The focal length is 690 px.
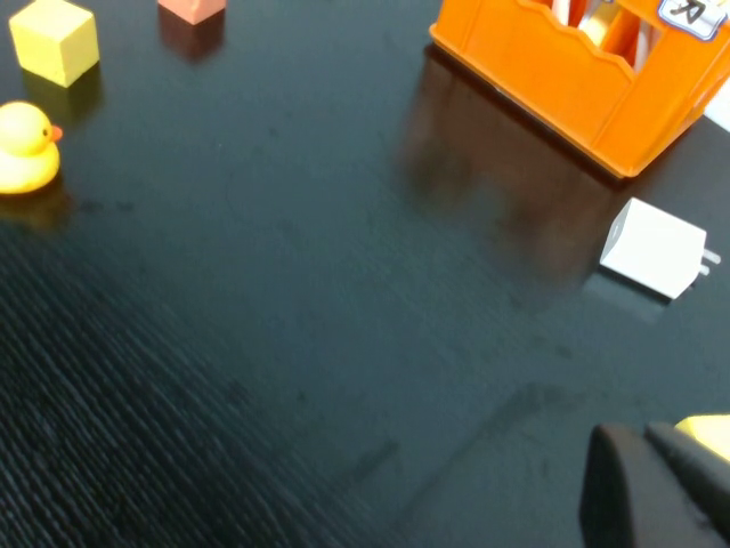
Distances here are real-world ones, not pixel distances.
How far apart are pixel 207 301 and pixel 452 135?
22.4 centimetres

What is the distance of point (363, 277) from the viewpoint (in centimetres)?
40.5

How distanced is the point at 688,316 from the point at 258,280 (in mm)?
271

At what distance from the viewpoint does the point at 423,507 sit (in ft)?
1.09

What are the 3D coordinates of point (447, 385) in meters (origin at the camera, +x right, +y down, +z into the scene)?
(0.046, 0.052, 0.376)

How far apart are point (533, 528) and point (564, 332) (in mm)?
122

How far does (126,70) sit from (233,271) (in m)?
0.17

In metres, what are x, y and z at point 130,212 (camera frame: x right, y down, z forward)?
(-0.132, -0.044, 0.396)

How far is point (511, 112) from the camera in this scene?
524 mm

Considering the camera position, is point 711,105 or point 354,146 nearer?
point 354,146

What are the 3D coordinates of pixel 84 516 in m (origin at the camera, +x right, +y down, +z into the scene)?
(-0.119, 0.098, 0.300)

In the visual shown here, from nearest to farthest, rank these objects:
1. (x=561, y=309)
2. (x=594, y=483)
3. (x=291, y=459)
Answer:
(x=594, y=483), (x=291, y=459), (x=561, y=309)

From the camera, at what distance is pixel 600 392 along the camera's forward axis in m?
0.39

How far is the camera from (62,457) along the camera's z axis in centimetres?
31.2

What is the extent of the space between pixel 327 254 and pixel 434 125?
149 millimetres

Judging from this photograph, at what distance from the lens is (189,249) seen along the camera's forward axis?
0.39 metres

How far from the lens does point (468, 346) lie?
1.288 feet

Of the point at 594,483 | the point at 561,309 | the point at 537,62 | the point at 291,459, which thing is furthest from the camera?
the point at 537,62

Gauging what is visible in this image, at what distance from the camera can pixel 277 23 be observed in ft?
1.72

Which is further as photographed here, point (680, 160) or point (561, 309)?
point (680, 160)

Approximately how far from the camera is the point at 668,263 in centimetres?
43.0

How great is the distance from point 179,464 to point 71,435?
1.99 inches
